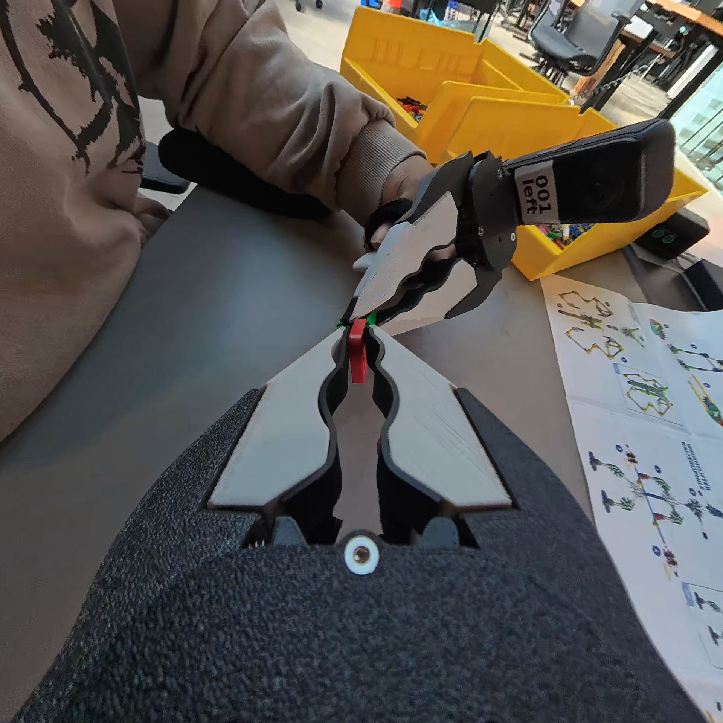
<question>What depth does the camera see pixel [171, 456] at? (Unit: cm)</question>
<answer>18.1</answer>
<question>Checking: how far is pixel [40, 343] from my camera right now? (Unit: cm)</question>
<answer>16.9</answer>
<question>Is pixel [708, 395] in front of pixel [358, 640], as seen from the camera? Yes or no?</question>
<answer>No</answer>
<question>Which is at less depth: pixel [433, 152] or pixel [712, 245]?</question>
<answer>pixel [433, 152]</answer>
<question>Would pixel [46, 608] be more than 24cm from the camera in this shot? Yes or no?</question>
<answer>No</answer>
